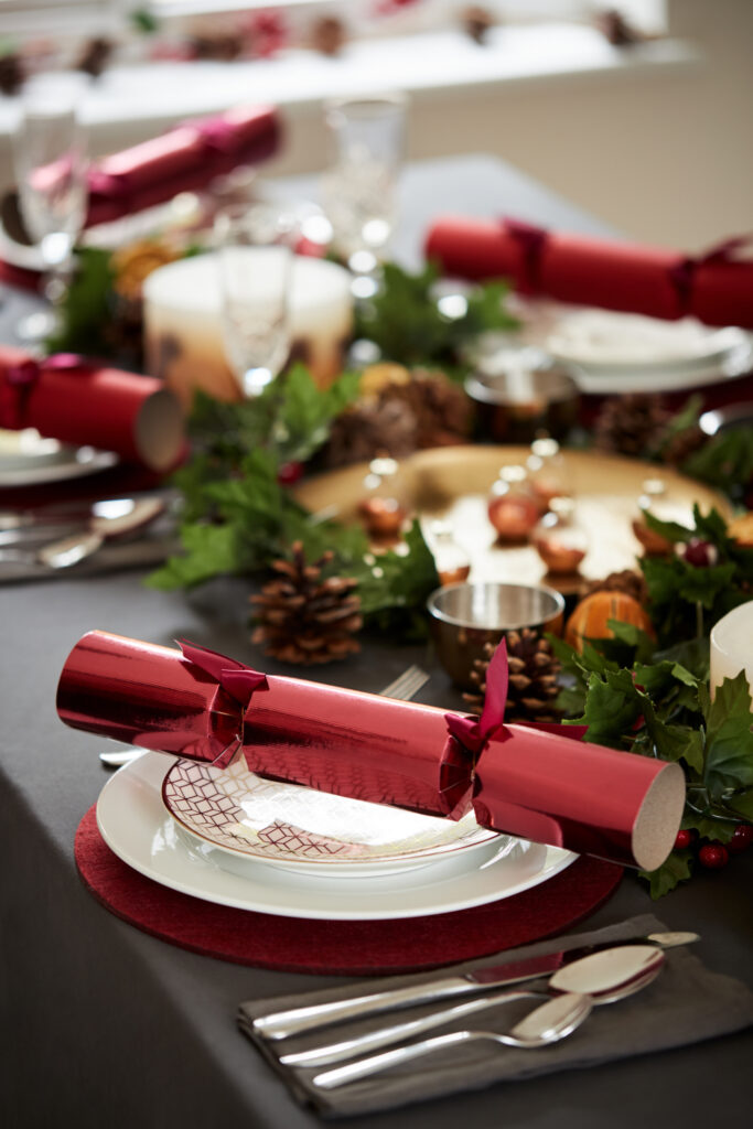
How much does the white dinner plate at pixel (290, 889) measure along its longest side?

Approx. 10 in.

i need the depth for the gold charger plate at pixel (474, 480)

Approx. 71 in.

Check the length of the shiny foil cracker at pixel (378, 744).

Approx. 13 in.

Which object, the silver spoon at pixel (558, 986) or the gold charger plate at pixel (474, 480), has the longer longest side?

The gold charger plate.

